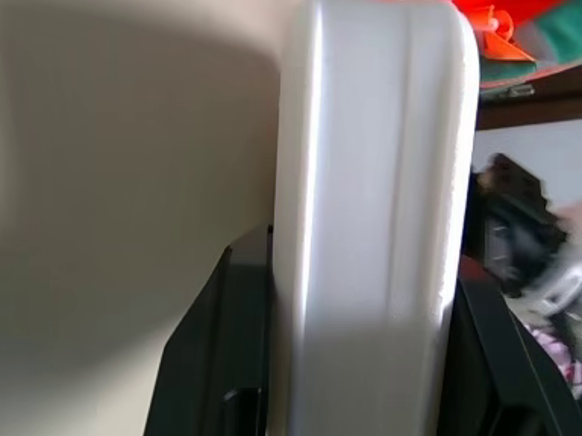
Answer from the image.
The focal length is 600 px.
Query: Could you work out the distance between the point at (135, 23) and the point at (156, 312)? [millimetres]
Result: 82
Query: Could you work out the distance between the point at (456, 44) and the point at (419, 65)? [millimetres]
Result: 6
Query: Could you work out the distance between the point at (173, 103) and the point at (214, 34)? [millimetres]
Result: 48
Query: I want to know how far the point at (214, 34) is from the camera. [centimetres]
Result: 22.3
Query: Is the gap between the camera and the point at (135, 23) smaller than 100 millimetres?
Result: No.
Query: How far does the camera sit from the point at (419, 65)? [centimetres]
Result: 8.8
